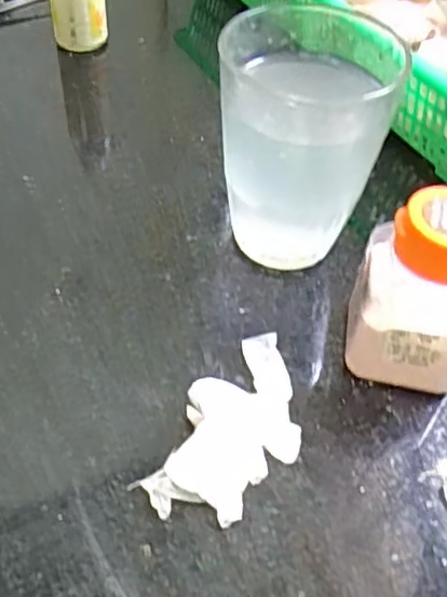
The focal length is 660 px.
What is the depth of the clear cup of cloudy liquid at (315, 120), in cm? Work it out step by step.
Endpoints: (311, 4), (311, 267)
Actual size ≈ 10.6 cm
Size in the image = 267 - 4 = 263 px
Distance = focal length · actual size / size in the image = 660 · 10.6 / 263 = 26.6 cm
